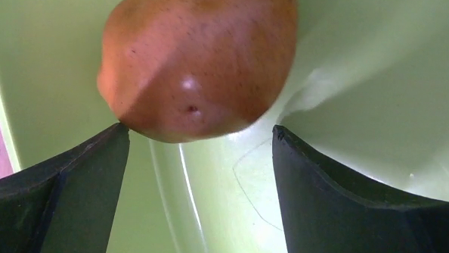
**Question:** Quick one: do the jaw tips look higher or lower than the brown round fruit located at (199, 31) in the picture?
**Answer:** Lower

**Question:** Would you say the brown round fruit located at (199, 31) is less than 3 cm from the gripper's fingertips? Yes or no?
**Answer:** No

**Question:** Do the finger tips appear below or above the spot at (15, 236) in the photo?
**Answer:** Above

